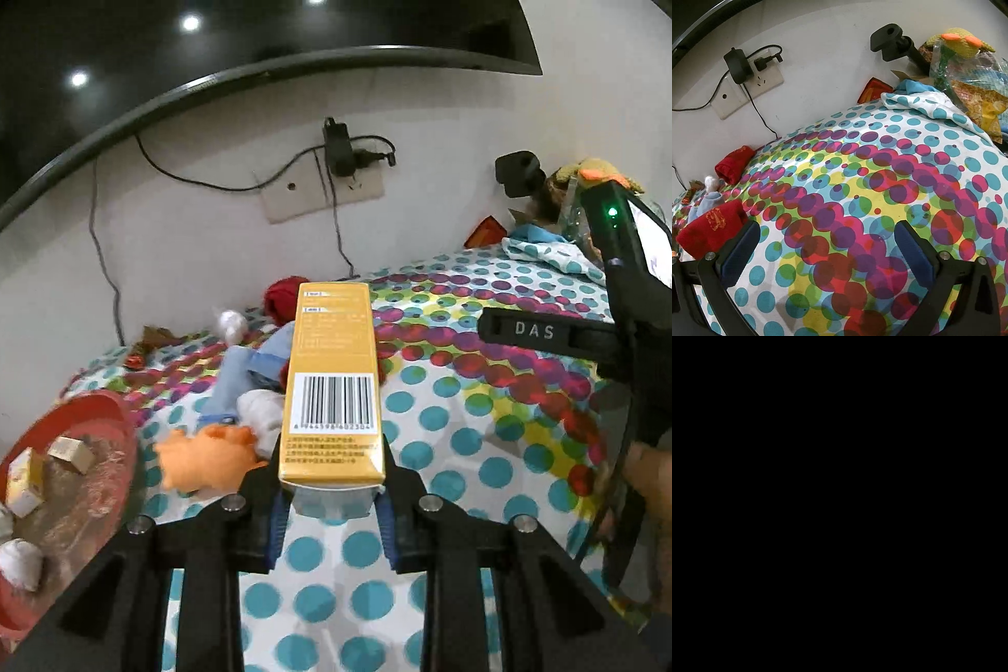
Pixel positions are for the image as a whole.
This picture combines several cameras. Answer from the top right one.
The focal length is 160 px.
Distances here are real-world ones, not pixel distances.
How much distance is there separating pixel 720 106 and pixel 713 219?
26.2cm

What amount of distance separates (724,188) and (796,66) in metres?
0.304

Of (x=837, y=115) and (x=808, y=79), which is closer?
(x=808, y=79)

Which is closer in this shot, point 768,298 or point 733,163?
point 768,298

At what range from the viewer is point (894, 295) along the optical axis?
87mm

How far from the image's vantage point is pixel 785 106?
320mm

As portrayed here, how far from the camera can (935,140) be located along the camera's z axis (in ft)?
0.635

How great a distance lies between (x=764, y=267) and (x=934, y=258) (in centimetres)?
16.2

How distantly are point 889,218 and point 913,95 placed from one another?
23.5 centimetres

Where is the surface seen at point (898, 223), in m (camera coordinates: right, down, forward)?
(0.043, 0.039, 0.105)

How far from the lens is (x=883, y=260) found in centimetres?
11.2

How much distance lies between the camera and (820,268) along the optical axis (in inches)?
4.80

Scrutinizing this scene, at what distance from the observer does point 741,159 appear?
301mm

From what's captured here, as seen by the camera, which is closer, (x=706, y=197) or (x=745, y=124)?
(x=706, y=197)

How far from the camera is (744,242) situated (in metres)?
0.076

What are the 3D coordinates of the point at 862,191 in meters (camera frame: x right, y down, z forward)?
(0.026, 0.026, 0.174)

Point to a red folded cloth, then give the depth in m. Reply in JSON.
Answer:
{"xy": [711, 232], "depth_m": 0.138}

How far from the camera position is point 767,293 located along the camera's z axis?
0.358 feet
